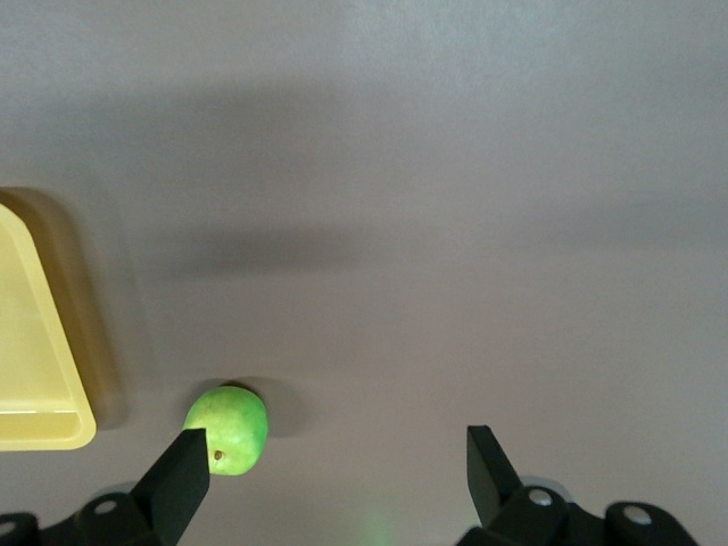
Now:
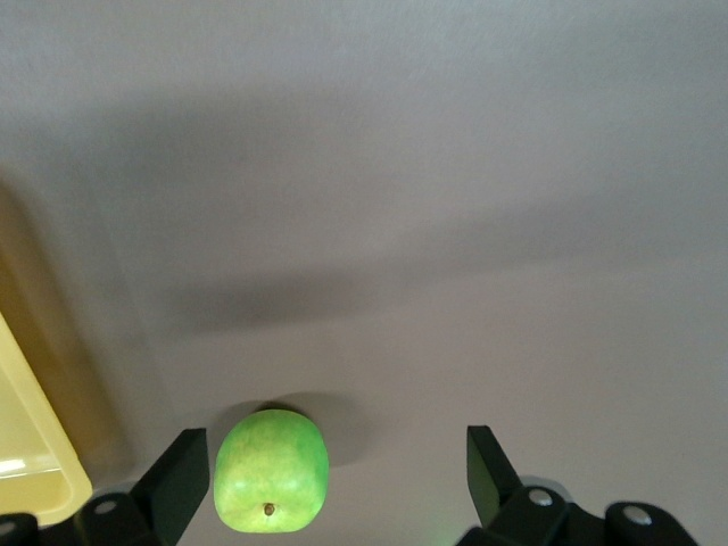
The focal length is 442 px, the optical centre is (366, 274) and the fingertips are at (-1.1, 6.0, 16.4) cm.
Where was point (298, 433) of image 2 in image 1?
[246, 404]
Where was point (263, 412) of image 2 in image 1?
[224, 387]
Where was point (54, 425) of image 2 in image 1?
[74, 377]
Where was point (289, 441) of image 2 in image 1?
[237, 409]
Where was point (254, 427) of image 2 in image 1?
[215, 395]
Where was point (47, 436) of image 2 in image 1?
[68, 383]
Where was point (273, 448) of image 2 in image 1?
[225, 412]
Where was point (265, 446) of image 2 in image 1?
[220, 410]
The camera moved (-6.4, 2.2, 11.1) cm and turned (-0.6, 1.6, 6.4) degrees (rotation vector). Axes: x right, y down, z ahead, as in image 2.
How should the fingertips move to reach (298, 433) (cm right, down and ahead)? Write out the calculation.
Match in image 1: (246, 404)
Lens distortion: small
Without the rotation = (246, 404) rotated by (0.6, -1.6, -6.4) degrees = (248, 413)
Disparity in x = 248 - 298 = -50 px
Pixels from centre = 248 - 366 = -118 px
Depth = (focal length * move right - pixels from centre * move ahead) / disparity = (442 * (-6.4) - (-118) * 11.1) / (-50) = (-2828.8 - (-1309.8)) / (-50) = -1519 / (-50) = 30.4 cm
Right of the camera = (x - centre x) * depth / focal length = (298 - 366) * 30.4 / 442 = -4.7 cm
Down from the camera = (y - centre y) * depth / focal length = (433 - 274) * 30.4 / 442 = 10.9 cm
Offset = (right, down, depth) - fingertips = (-4.7, 10.9, 30.4) - (-1.1, 6.0, 16.4) = (-3.6, 4.9, 14.0) cm
Would closing now pinch that exact spot? no
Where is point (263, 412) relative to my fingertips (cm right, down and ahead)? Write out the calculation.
Match in image 1: (224, 387)
Lens distortion: small
Without the rotation = (224, 387) rotated by (0.6, -1.6, -6.4) degrees = (224, 399)
Disparity in x = 224 - 263 = -39 px
Pixels from centre = 224 - 366 = -142 px
Depth = (focal length * move right - pixels from centre * move ahead) / disparity = (442 * (-6.4) - (-142) * 11.1) / (-39) = (-2828.8 - (-1576.2)) / (-39) = -1252.6 / (-39) = 32.1 cm
Right of the camera = (x - centre x) * depth / focal length = (263 - 366) * 32.1 / 442 = -7.5 cm
Down from the camera = (y - centre y) * depth / focal length = (412 - 274) * 32.1 / 442 = 10.0 cm
Offset = (right, down, depth) - fingertips = (-7.5, 10.0, 32.1) - (-1.1, 6.0, 16.4) = (-6.4, 4.0, 15.7) cm
Would closing now pinch that exact spot? no
